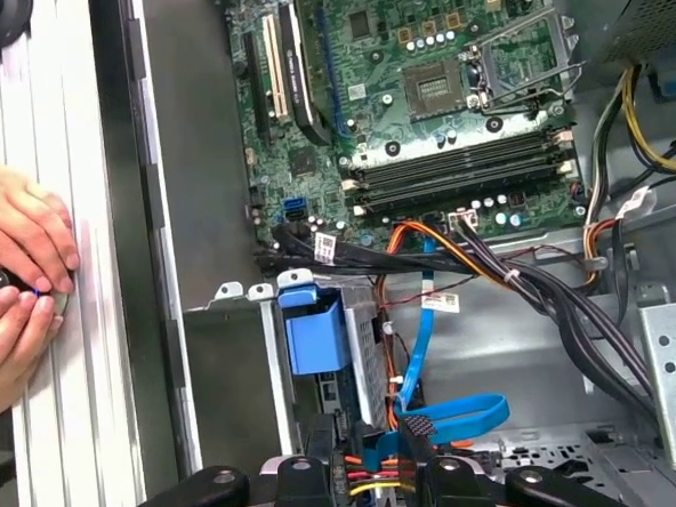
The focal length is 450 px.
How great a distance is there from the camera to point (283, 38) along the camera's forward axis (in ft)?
1.001

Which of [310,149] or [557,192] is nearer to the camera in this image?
[557,192]

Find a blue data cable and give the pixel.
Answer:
(456, 416)

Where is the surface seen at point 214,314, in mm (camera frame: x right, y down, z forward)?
(-79, 39, 287)

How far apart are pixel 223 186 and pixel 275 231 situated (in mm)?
54

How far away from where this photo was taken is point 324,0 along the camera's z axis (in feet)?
1.223

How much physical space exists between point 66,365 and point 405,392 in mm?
346

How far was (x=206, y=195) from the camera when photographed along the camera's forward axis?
0.993 feet

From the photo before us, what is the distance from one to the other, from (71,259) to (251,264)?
0.205 meters

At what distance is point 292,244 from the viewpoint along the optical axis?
0.983ft

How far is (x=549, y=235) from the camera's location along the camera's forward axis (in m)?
0.322

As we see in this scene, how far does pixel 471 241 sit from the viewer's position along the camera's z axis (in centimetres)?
28.3

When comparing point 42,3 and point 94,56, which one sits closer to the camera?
point 94,56

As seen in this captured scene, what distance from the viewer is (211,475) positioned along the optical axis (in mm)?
102

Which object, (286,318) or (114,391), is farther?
(114,391)

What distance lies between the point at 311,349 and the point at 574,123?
0.846 ft

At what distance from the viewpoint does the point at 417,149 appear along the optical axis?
343 millimetres

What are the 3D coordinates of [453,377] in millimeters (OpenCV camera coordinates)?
(88, 95, 343)
